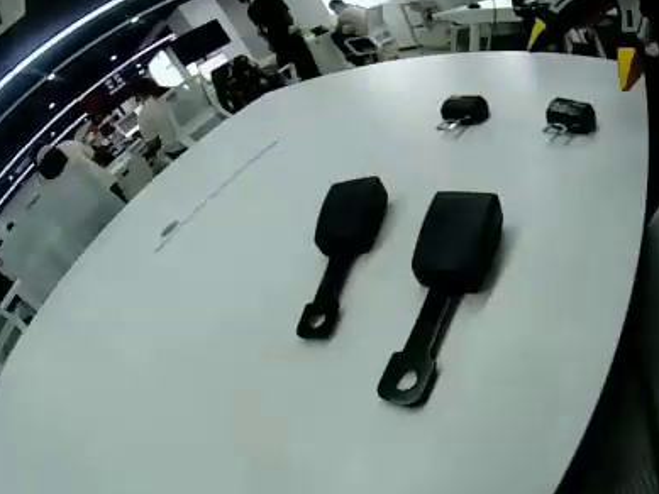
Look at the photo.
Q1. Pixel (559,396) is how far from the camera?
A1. Depth: 14.2 cm.

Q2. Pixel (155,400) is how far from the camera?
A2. Depth: 27.1 cm.

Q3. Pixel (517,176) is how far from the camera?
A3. Depth: 28.2 cm.

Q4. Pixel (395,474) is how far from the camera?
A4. Depth: 15.0 cm.

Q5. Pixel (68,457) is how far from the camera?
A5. Depth: 27.0 cm.

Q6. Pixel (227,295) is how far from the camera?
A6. Depth: 33.1 cm.

